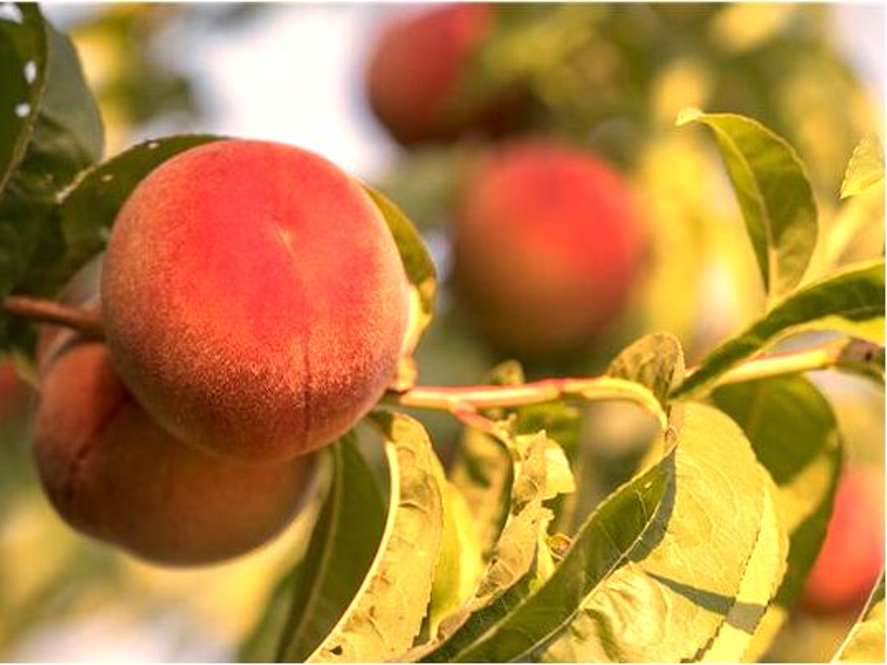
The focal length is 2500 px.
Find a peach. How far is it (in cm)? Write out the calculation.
Location: (254, 300)
Edges: (201, 148), (303, 452)
Size in pixels = √((303 - 201)² + (452 - 148)²) = 321 px
Actual size ≈ 7.0 cm
Depth = focal length · actual size / size in pixels = 2500 · 7.0 / 321 = 54.5 cm
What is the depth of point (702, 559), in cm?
50.8
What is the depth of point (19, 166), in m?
0.59
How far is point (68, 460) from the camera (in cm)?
59.9
